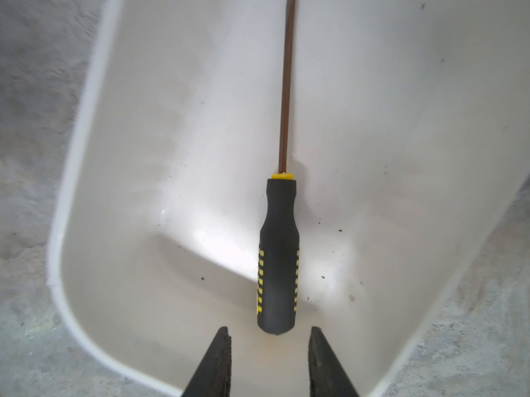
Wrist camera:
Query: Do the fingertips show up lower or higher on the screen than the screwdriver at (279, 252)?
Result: lower
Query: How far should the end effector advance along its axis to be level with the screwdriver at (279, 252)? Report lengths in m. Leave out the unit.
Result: 0.044
